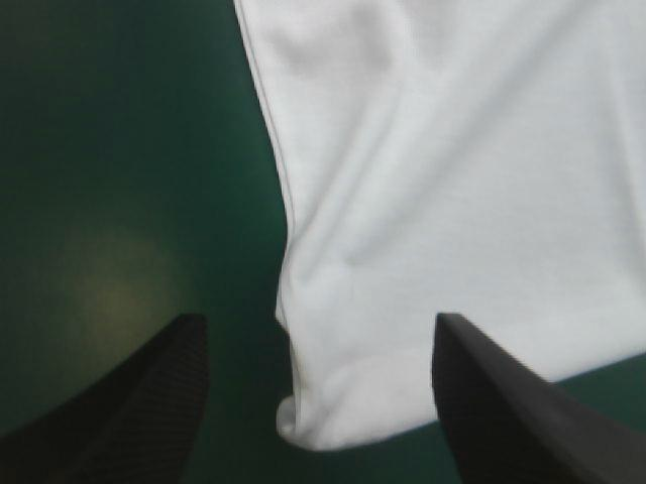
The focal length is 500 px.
How far would I have to move to get from the T-shirt seen at 444,201 to the point at 24,444 in a straight line? Roughly is fine. 18 cm
How far away does the point at 24,444 sit from the point where this was shot? Roughly is fine. 7 cm
How far away does the point at 623,397 sit from the point where this was shot? Roughly is fine. 22 cm
How far off is the point at 607,31 from whoever took this picture? Roughly is fine. 21 cm
